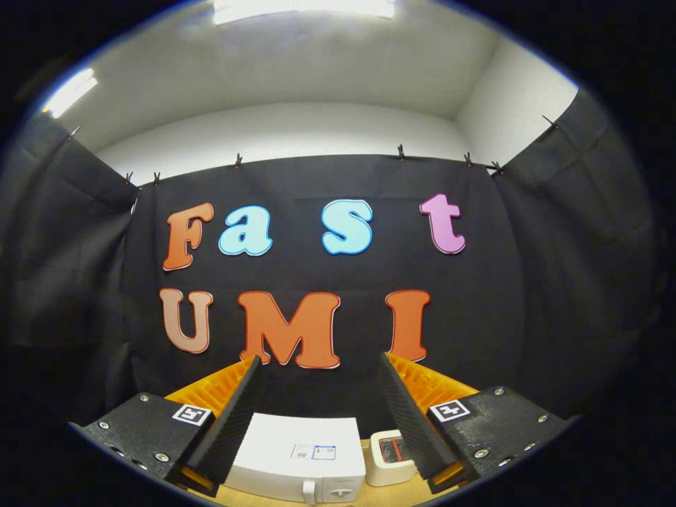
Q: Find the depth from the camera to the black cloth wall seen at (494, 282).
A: 73.3 centimetres
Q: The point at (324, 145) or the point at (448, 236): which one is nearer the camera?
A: The point at (448, 236)
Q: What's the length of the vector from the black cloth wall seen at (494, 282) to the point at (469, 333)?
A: 24.4 centimetres
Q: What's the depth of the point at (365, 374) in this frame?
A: 63.6 centimetres
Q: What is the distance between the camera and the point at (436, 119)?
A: 189.4 centimetres
